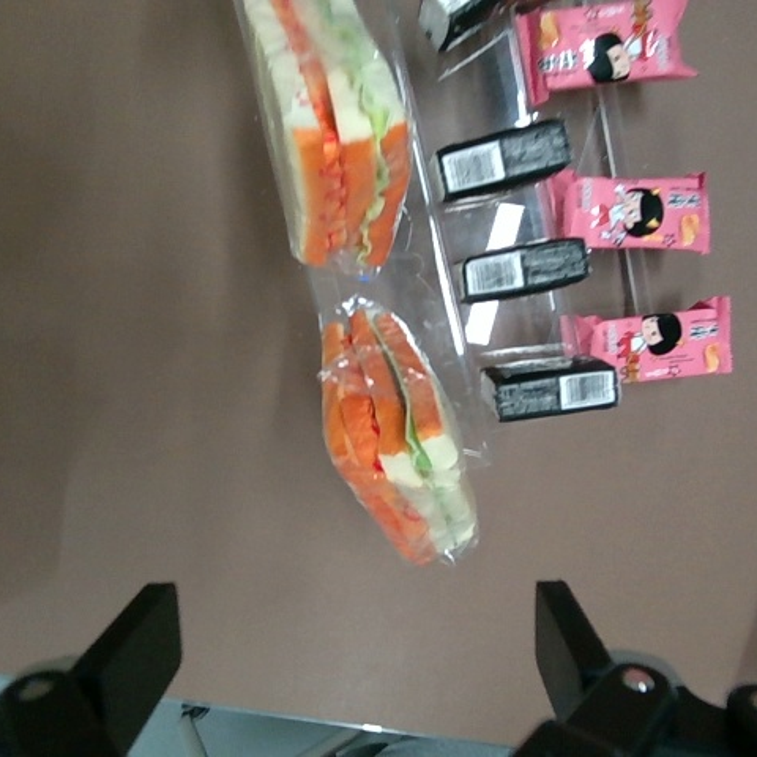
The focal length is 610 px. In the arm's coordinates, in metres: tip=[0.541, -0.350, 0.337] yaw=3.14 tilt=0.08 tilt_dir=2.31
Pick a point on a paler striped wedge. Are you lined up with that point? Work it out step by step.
Paler striped wedge: at (333, 142)
Where the gripper would land: (365, 461)
Error right in the image ~ -0.008 m
Error up in the image ~ 0.126 m
Image right, in the arm's axes = (cos(yaw), sin(yaw)) = (cos(3.14), sin(3.14)) = (-1.000, 0.002)
Image up, in the arm's axes = (-sin(yaw), cos(yaw)) = (-0.002, -1.000)
Move = error right * image right + error up * image up = -0.008 * (-1.000, 0.002) + 0.126 * (-0.002, -1.000) = (0.008, -0.126) m
New position = tip + move = (0.541, -0.350) + (0.008, -0.126) = (0.549, -0.476) m
Distance to move = sqrt(0.008**2 + (-0.126)**2) = 0.126 m
Lined up (within 0.02 m)? 0.126 >= 0.02, so no
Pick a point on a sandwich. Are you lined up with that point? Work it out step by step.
Sandwich: at (395, 439)
Where the gripper would land: (365, 461)
Error right in the image ~ 0.012 m
Error up in the image ~ 0.010 m
Image right, in the arm's axes = (cos(yaw), sin(yaw)) = (cos(3.14), sin(3.14)) = (-1.000, 0.002)
Image up, in the arm's axes = (-sin(yaw), cos(yaw)) = (-0.002, -1.000)
Move = error right * image right + error up * image up = 0.012 * (-1.000, 0.002) + 0.010 * (-0.002, -1.000) = (-0.012, -0.010) m
New position = tip + move = (0.541, -0.350) + (-0.012, -0.010) = (0.529, -0.360) m
Distance to move = sqrt((-0.012)**2 + (-0.010)**2) = 0.016 m
Lined up (within 0.02 m)? 0.016 < 0.02, so yes
